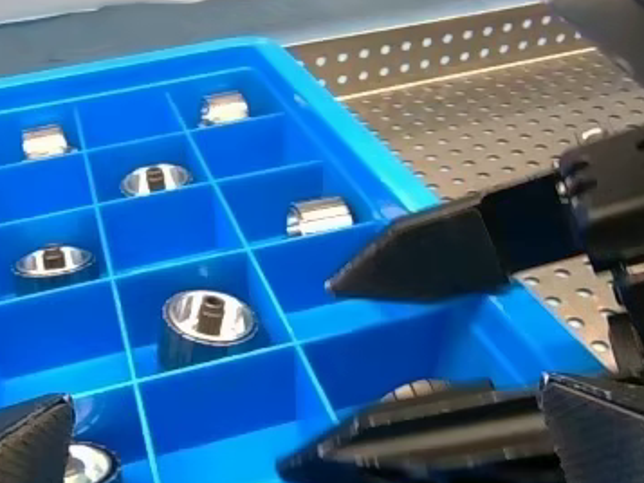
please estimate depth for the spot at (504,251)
Roughly 7.8 in
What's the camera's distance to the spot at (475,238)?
Roughly 7.9 in
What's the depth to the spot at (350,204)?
Roughly 11.3 in
